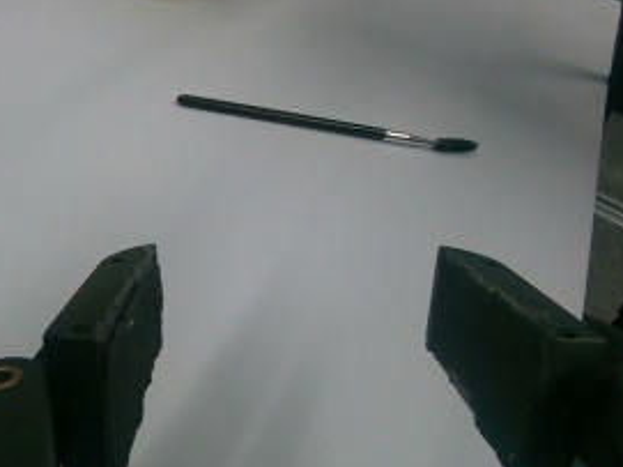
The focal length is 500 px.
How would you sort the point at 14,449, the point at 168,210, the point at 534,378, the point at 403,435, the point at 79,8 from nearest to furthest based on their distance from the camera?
the point at 14,449, the point at 534,378, the point at 403,435, the point at 168,210, the point at 79,8

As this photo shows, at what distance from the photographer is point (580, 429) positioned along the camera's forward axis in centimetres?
7.4

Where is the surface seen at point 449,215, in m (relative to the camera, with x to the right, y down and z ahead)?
(0.069, -0.009, 0.264)

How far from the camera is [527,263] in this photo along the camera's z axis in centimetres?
25.9

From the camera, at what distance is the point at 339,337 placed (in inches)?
8.04

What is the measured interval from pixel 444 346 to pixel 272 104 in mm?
209

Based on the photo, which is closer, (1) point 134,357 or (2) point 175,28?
(1) point 134,357

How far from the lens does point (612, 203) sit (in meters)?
1.461

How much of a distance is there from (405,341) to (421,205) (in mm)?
80

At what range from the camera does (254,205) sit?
0.233 meters

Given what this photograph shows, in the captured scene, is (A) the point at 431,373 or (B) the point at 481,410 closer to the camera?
(B) the point at 481,410

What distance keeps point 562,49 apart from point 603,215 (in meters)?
1.172

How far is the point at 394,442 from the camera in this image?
0.604 ft

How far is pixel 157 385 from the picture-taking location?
0.172 metres

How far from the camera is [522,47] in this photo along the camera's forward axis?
0.393 metres

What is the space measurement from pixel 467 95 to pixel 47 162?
0.837ft

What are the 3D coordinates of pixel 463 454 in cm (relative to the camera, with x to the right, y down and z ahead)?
(5.6, 8.2, 18.9)

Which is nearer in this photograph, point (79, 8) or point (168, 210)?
point (168, 210)

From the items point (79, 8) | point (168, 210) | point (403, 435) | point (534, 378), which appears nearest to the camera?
point (534, 378)

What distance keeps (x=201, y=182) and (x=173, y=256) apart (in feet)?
0.145

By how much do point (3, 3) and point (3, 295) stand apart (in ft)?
0.648

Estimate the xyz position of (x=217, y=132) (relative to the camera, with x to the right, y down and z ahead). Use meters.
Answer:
(-0.049, -0.052, 0.256)

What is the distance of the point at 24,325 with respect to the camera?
0.171 metres
